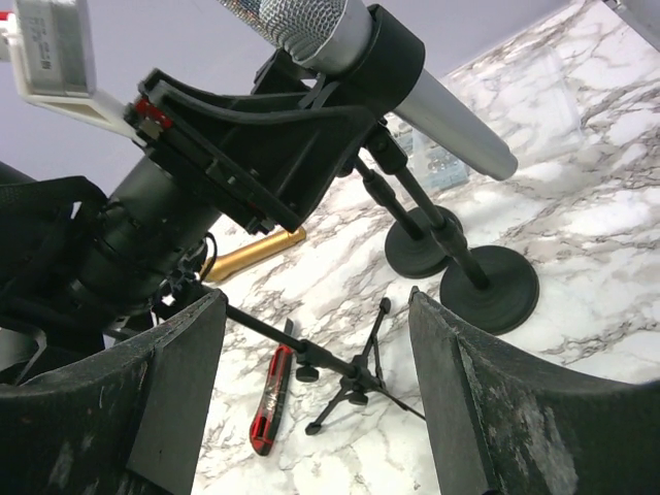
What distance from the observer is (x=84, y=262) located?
22.3 centimetres

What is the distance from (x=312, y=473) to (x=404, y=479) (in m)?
0.121

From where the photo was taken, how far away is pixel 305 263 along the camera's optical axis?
0.676 m

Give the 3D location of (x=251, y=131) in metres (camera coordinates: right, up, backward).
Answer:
(-0.043, 0.062, -0.211)

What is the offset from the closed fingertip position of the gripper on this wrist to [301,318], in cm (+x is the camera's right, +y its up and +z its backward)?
(-4.2, -8.5, -47.3)

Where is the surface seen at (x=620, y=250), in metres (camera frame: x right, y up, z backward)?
(0.296, 0.000, -0.412)

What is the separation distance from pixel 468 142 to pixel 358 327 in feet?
1.044

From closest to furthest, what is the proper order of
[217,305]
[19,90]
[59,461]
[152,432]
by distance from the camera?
[59,461], [152,432], [217,305], [19,90]

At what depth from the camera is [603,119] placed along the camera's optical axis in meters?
0.492

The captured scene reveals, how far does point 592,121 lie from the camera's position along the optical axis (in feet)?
1.641

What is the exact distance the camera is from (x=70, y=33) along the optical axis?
171mm

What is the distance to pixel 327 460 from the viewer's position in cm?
48.4

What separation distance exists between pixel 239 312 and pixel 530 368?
269mm

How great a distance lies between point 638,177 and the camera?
0.436 meters

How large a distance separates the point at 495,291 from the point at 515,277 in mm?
26

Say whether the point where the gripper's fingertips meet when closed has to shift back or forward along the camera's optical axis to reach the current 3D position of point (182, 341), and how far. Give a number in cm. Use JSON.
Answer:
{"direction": "back", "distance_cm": 4.1}

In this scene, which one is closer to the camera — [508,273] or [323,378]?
[508,273]

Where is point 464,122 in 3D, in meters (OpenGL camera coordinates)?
(0.096, 0.093, -0.294)

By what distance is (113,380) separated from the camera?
0.249 feet

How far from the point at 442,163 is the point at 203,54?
0.424m

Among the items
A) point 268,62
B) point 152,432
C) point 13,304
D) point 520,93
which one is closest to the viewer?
point 152,432

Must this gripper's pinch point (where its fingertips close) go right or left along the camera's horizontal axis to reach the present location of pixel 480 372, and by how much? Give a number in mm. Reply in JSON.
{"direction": "right", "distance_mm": 35}

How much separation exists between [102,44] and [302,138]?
0.595 meters

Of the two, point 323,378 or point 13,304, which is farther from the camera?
point 323,378

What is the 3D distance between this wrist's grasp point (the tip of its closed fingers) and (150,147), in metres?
0.122

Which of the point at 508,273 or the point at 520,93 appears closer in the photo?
the point at 508,273

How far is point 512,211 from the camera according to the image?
0.504 m
